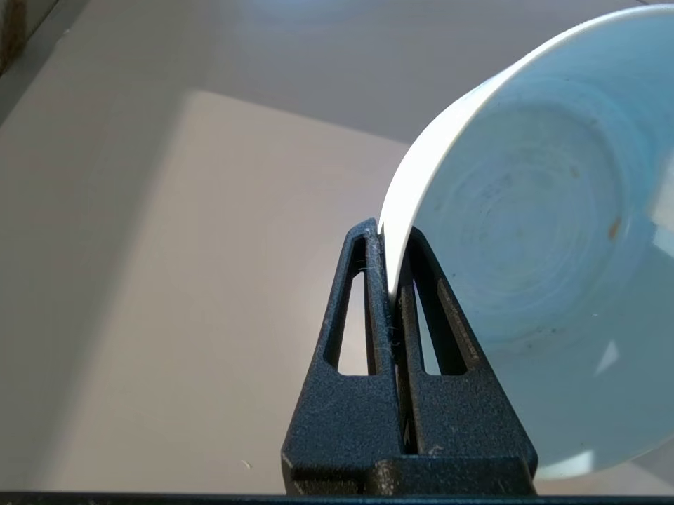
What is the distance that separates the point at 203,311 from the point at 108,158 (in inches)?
2.47

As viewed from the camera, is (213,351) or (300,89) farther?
(300,89)

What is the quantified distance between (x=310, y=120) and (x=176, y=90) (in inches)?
2.12

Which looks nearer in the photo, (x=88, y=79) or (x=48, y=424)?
(x=48, y=424)

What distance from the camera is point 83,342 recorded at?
5.04 inches

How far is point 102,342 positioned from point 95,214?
4.2 cm

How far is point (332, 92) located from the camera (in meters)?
0.209

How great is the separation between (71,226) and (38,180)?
1.9cm

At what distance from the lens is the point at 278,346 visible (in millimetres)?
147

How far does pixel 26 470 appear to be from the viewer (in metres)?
0.111

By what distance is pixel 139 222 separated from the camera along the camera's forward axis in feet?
0.491

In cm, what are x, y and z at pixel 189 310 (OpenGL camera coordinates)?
(-4.6, -1.8, -14.2)

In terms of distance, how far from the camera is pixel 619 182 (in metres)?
0.163

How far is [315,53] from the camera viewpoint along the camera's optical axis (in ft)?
0.712

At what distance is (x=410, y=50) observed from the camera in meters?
0.244

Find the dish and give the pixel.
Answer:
[596, 231]

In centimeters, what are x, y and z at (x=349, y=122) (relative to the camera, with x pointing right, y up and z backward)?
(0.5, 5.7, -20.4)
